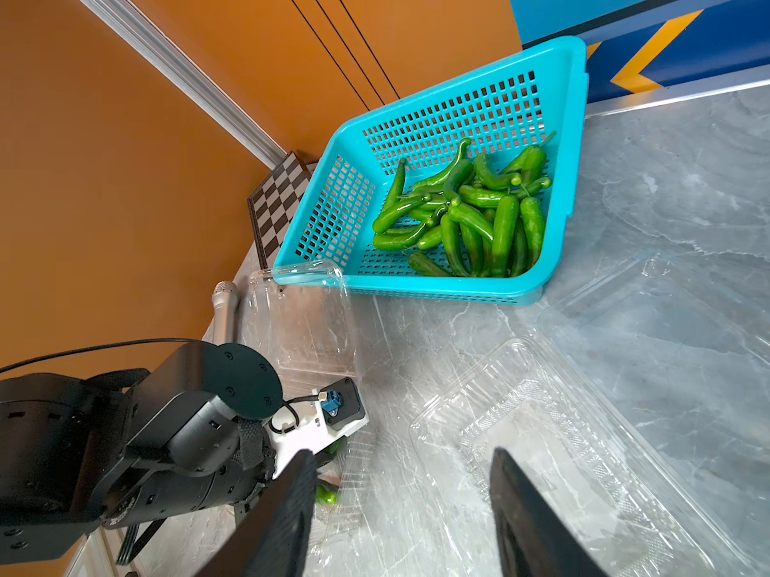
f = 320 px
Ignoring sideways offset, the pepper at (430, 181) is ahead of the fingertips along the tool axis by 0.403 m.
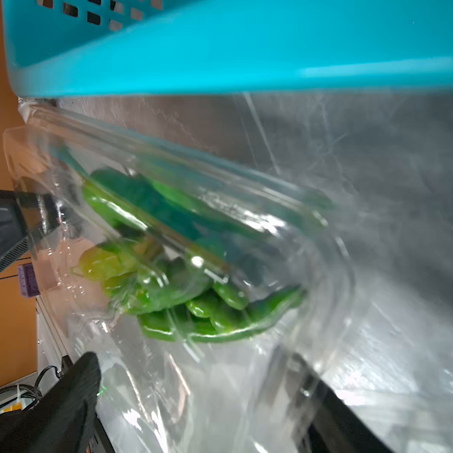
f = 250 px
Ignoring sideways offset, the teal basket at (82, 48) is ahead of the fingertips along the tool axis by 0.030 m.
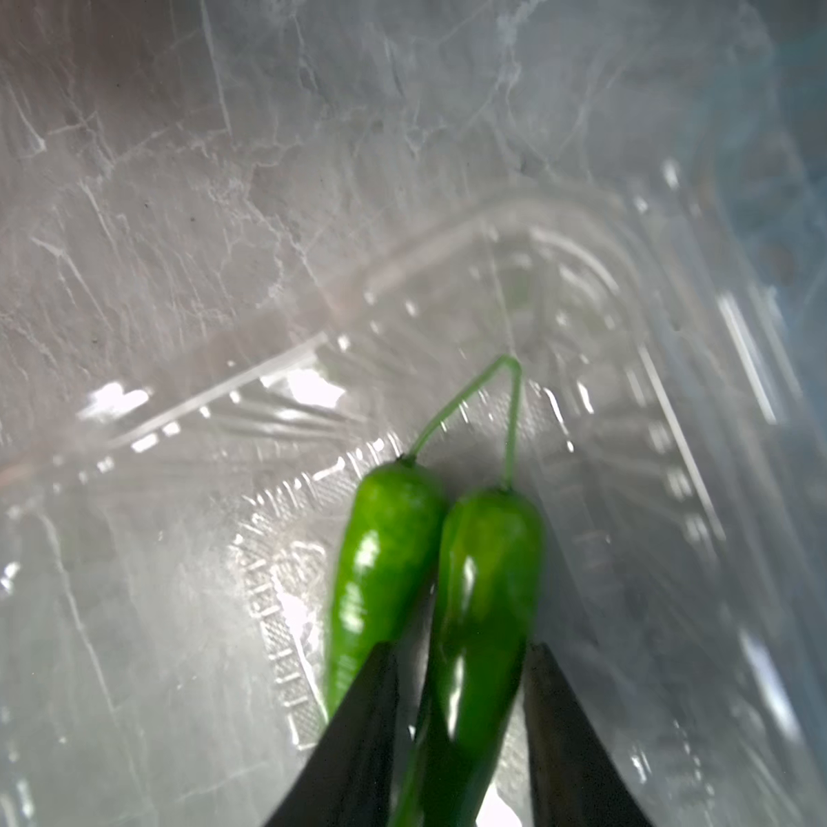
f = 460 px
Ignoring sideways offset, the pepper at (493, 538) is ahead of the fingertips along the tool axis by 0.014 m.
